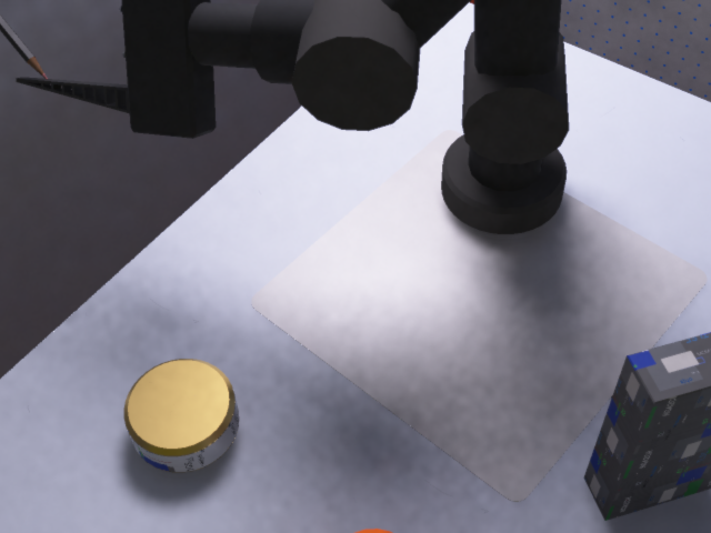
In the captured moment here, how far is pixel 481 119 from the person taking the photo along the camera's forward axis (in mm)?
781

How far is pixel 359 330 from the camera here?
0.82 m

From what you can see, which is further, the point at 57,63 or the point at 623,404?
the point at 57,63

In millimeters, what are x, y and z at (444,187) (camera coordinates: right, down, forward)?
(80, -71, 885)

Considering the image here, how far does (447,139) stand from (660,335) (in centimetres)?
28.2

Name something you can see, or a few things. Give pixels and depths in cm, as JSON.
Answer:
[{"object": "box", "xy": [679, 418], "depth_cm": 60.7}, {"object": "can", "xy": [181, 415], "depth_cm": 73.4}]

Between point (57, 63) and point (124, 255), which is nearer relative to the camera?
point (57, 63)

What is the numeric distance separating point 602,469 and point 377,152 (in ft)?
1.28

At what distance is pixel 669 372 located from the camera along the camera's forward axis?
59.2 centimetres

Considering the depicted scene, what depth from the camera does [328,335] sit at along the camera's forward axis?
32.15 inches

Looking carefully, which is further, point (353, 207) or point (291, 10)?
point (353, 207)

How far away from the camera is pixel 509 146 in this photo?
80.1 centimetres

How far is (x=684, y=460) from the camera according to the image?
66.5 centimetres

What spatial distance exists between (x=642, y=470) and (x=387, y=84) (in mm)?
308

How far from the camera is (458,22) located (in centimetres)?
106.4

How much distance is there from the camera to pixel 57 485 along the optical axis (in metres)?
0.74

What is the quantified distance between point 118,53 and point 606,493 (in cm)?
66.8

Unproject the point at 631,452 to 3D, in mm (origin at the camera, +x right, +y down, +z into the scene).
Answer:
(176, 119, 632)
